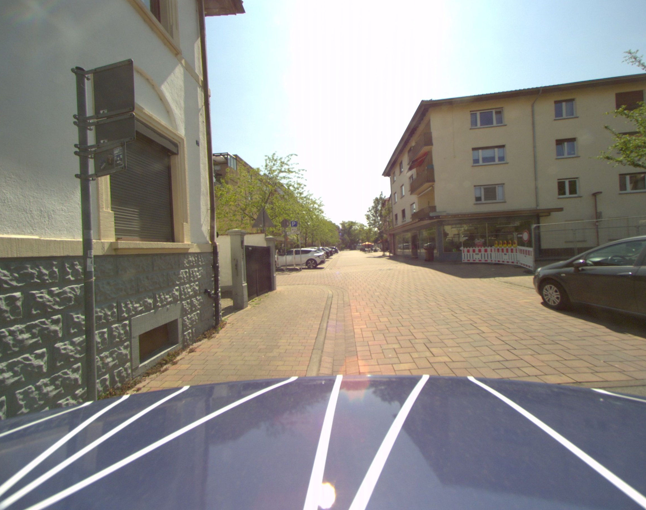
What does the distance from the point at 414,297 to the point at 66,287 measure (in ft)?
23.8

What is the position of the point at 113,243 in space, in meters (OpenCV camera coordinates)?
(-2.32, -0.13, 3.02)

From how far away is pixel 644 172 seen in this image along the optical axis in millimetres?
5866

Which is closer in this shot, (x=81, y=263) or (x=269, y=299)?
(x=81, y=263)

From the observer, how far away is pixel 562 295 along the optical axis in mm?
4687

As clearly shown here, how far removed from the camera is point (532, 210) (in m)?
17.3

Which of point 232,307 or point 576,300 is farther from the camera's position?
point 232,307

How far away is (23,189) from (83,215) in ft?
1.44

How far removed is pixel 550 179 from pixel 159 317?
23.7 meters

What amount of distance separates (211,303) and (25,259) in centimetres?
273

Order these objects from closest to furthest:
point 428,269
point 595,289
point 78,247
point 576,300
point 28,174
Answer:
point 28,174, point 78,247, point 595,289, point 576,300, point 428,269

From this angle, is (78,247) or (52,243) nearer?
(52,243)

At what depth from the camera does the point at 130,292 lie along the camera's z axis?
3113 millimetres

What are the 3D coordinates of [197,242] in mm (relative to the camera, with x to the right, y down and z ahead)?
(-2125, -214, 4538)

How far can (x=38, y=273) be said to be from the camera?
223 centimetres

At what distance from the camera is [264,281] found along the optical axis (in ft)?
28.3

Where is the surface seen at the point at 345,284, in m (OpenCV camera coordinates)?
(1.00, 1.24, 10.89)

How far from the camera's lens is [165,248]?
12.9 feet

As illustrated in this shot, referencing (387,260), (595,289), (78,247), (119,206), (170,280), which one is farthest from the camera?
(387,260)

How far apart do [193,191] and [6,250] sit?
104 inches

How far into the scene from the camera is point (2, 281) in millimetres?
2012

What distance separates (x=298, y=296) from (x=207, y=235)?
4471mm

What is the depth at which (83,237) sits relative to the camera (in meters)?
2.56
